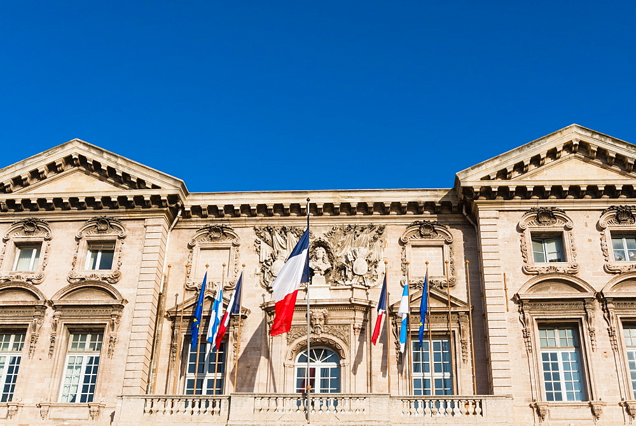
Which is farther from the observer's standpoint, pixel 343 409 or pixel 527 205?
pixel 527 205

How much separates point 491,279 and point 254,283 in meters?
8.14

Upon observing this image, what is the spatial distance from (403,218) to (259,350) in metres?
7.03

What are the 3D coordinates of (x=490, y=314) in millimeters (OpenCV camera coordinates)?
(5578, 3289, 24484)

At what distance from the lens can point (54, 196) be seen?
27.3 metres

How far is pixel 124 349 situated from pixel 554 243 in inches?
590

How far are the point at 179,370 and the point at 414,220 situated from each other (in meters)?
9.76

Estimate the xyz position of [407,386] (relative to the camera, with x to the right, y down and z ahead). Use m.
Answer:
(2.88, 5.59, 24.36)

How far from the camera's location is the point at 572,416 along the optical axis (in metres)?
22.9

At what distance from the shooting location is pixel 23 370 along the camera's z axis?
80.8ft

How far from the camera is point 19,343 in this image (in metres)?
25.6

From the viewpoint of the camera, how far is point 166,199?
2702 centimetres

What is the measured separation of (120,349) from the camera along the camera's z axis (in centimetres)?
2467

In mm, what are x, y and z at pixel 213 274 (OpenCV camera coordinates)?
(-3717, 2203, 26828)

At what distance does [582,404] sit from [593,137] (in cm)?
954

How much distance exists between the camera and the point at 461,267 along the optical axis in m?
26.2

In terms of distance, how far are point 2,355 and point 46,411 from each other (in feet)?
9.77

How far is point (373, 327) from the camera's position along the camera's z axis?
2533 centimetres

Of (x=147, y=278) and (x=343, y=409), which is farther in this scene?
(x=147, y=278)

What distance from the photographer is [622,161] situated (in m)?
26.8
